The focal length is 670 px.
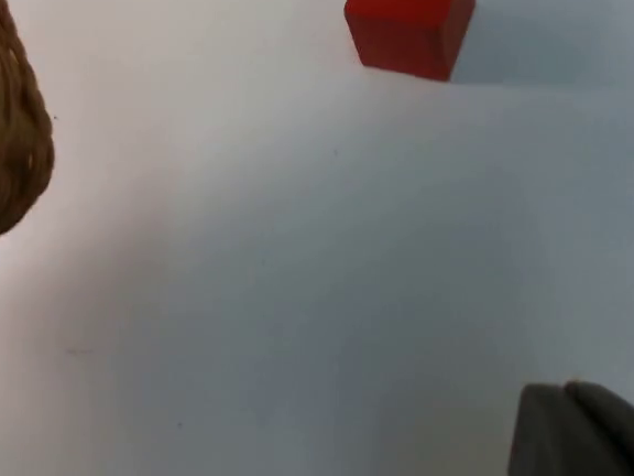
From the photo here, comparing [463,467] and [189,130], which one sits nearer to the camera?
[463,467]

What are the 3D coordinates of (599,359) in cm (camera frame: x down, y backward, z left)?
(5.4, -30.1, -12.5)

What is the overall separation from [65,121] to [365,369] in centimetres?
24.0

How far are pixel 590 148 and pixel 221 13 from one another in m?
0.225

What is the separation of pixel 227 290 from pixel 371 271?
0.078 meters

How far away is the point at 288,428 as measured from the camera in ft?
1.064

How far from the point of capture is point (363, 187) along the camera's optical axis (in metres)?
0.353

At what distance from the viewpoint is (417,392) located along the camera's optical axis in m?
0.315

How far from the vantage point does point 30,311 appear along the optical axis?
1.243 feet

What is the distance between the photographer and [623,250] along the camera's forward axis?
1.024 feet

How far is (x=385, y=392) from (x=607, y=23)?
0.709 feet

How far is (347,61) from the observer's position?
0.378 meters

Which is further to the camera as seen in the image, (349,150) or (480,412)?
(349,150)

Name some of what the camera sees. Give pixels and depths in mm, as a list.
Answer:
- cube [411, 17]: 316 mm

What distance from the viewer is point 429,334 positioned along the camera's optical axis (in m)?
0.322

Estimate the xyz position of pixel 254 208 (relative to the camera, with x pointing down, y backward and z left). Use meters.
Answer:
(-0.016, -0.365, 0.034)

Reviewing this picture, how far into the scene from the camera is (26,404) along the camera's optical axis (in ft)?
1.186

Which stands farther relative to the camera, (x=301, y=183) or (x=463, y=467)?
(x=301, y=183)
